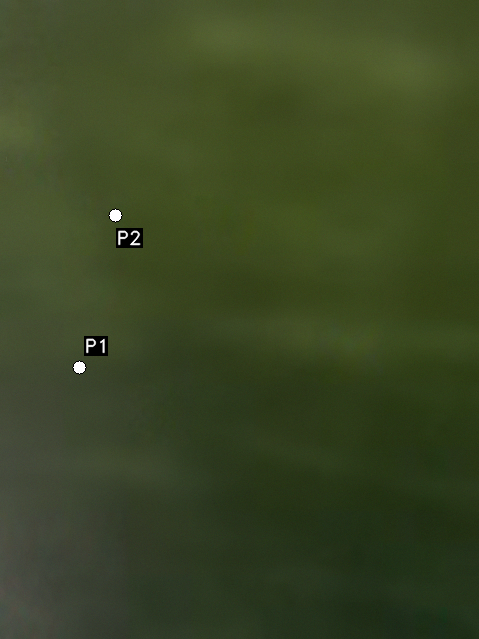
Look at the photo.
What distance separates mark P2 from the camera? 7.3 cm
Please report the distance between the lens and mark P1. 7.6 cm
